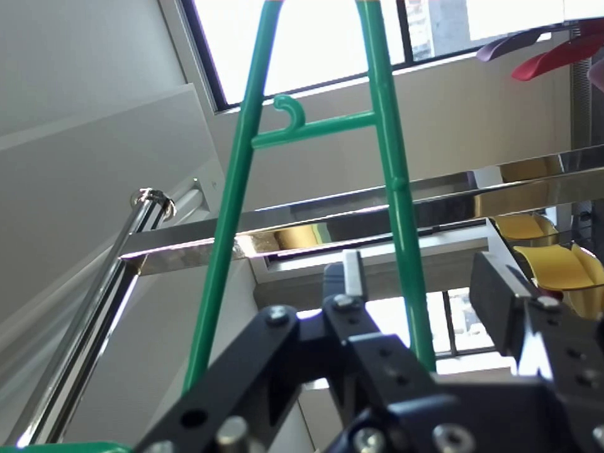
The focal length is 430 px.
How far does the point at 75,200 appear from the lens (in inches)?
57.98

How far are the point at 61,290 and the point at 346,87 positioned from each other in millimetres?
2582

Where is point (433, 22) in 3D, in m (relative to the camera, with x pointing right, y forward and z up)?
(1.008, 3.230, 1.560)

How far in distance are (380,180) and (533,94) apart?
4.275 ft

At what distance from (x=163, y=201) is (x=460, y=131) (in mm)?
3278

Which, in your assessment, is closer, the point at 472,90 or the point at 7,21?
the point at 7,21

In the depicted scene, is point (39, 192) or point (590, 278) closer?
point (39, 192)

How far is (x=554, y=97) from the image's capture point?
3.081m

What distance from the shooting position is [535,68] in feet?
5.647

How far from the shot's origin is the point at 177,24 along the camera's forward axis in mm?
3289

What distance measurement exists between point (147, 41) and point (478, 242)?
9.781ft

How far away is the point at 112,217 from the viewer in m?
1.635

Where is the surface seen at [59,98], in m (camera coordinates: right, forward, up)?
(-1.060, 1.977, 0.564)

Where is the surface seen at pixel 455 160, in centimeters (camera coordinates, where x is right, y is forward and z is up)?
(123.2, 337.0, 52.8)

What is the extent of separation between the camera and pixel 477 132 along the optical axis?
10.692ft

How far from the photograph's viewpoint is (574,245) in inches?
92.99

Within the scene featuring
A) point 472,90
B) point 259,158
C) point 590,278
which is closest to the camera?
point 590,278

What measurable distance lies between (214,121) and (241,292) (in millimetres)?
1493

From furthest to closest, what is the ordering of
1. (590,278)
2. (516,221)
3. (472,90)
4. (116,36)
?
(472,90)
(516,221)
(116,36)
(590,278)

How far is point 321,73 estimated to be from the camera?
3488 millimetres

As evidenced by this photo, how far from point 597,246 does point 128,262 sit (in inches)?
140.73

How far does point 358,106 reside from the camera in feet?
11.019
